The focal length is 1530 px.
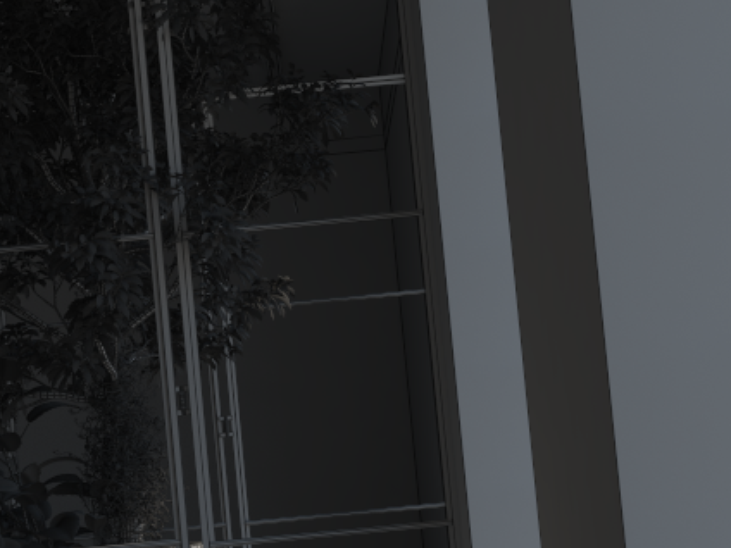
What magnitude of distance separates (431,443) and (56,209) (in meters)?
3.48

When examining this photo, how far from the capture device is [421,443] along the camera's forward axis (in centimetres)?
1040

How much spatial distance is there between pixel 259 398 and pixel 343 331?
2.65 ft

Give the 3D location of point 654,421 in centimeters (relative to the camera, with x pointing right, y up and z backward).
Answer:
(46, -24, -244)

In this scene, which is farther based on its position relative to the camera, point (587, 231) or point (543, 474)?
point (543, 474)

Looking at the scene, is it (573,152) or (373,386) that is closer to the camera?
(573,152)

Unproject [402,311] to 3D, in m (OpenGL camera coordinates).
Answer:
(0.27, -0.28, -11.25)

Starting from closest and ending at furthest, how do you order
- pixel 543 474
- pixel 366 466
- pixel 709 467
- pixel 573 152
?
pixel 709 467 < pixel 573 152 < pixel 543 474 < pixel 366 466

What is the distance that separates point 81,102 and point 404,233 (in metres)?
4.05

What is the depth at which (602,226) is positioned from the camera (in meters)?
2.48

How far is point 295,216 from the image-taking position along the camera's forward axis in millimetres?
11542

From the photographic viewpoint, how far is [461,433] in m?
5.14

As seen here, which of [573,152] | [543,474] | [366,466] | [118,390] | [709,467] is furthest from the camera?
[366,466]

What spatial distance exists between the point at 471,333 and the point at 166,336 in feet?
3.72

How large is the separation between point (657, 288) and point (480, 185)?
2.80m

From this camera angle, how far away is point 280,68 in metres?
10.6

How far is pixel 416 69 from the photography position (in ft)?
18.7

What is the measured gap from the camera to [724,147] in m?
2.50

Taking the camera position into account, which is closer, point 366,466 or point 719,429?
point 719,429

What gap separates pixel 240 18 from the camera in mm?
6330

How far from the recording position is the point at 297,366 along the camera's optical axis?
11.4 meters

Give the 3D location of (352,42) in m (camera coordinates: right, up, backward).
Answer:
(-0.09, 1.59, -10.77)

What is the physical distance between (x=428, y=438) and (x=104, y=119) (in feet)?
12.9
